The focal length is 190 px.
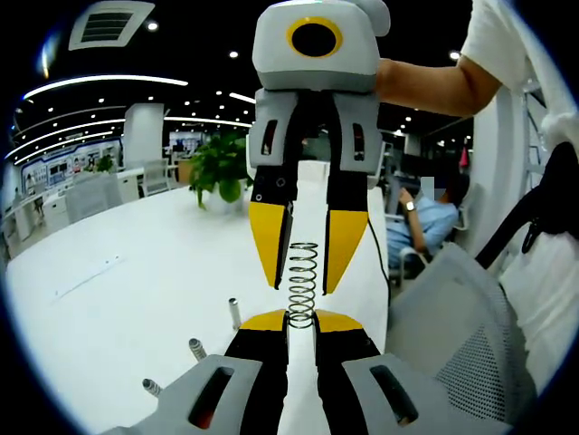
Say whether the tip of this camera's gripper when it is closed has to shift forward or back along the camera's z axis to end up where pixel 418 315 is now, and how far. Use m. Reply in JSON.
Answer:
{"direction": "forward", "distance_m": 0.111}

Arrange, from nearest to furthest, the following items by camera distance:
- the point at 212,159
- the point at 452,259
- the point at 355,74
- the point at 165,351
the point at 355,74
the point at 165,351
the point at 452,259
the point at 212,159

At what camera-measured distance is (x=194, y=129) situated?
5.181m

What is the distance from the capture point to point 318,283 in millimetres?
366

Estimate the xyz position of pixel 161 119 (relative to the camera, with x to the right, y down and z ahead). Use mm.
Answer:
(-3882, -2925, 3918)

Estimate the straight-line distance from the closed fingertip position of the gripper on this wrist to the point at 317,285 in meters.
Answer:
0.258

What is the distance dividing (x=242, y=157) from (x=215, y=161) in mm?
92

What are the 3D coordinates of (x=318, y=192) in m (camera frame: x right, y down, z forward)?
(0.133, -0.169, 1.127)

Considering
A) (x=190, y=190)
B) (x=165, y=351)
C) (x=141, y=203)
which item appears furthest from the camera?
(x=190, y=190)

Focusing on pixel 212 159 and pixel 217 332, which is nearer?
pixel 217 332

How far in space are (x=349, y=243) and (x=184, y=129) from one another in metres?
6.698

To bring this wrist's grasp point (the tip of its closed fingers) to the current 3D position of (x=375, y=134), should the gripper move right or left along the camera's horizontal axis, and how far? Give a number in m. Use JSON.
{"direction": "right", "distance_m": 0.044}

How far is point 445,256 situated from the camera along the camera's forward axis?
0.234m

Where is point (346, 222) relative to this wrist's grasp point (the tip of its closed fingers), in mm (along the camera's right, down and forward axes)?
(23, -58, -18)

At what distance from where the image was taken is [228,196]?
604mm

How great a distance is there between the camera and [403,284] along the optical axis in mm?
955

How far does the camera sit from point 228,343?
216mm

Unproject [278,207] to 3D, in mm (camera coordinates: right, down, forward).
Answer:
(-10, -8, 103)

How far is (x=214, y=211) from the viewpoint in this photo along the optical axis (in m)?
0.676

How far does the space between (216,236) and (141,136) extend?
213.78 inches

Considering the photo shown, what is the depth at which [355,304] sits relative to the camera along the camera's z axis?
1.025 feet

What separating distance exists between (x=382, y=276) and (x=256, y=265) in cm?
28.4

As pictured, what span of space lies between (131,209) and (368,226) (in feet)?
3.413

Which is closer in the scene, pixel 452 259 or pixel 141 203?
pixel 452 259

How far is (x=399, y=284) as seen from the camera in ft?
3.160

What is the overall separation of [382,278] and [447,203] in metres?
0.832
